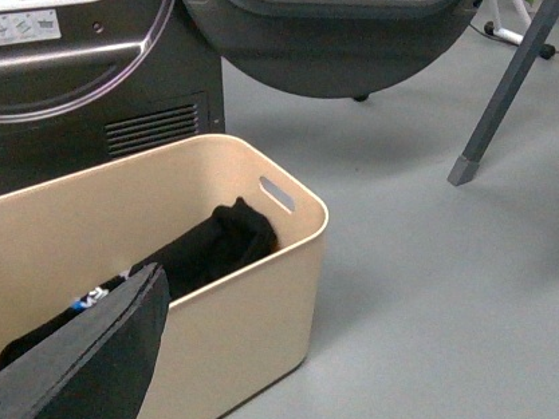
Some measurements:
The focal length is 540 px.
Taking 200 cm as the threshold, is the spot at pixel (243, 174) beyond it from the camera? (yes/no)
no

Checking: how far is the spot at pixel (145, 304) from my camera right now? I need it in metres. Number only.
0.092

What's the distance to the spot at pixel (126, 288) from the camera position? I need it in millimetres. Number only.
92

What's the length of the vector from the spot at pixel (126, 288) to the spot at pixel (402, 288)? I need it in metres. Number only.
0.780

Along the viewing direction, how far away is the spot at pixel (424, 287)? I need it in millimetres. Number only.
835

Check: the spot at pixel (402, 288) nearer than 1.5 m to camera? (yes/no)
yes

